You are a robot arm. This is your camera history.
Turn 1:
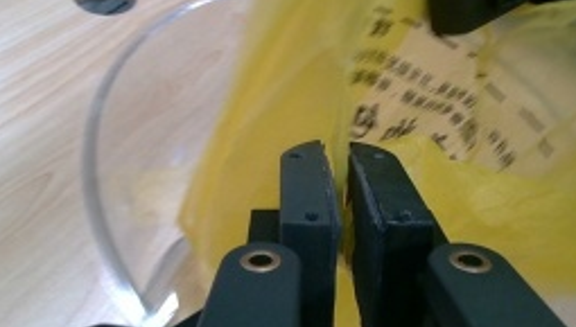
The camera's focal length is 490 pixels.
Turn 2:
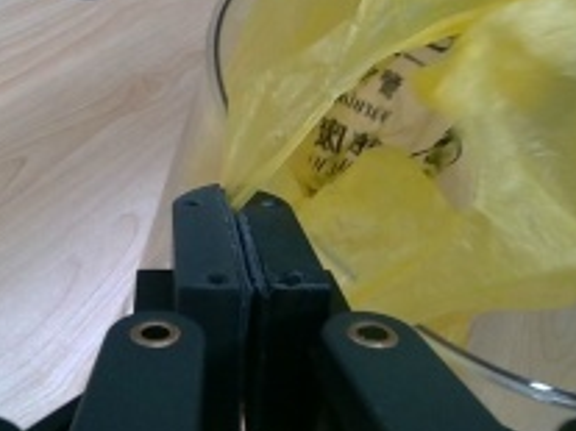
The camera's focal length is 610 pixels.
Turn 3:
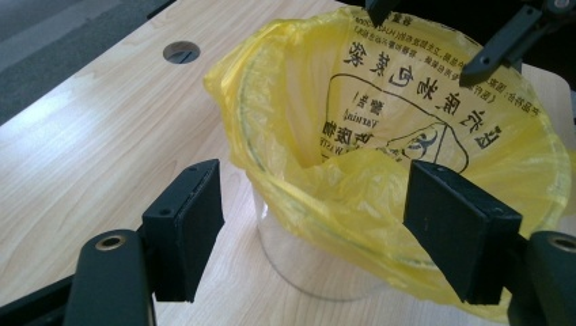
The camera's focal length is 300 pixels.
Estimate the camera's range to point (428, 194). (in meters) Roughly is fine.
0.09

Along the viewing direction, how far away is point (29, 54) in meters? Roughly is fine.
1.30

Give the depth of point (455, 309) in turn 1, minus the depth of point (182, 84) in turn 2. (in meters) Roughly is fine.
-0.32

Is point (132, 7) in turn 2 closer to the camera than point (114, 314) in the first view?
No.

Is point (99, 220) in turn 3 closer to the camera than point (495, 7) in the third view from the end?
No.

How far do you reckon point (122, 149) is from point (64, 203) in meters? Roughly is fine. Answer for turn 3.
0.07

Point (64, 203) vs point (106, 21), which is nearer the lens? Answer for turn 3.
point (64, 203)

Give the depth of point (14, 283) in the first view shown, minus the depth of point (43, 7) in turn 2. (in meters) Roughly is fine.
-0.12

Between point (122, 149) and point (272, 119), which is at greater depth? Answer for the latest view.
point (122, 149)

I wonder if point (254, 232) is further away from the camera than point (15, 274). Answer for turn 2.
No.

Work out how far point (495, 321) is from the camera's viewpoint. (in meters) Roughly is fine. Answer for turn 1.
0.06

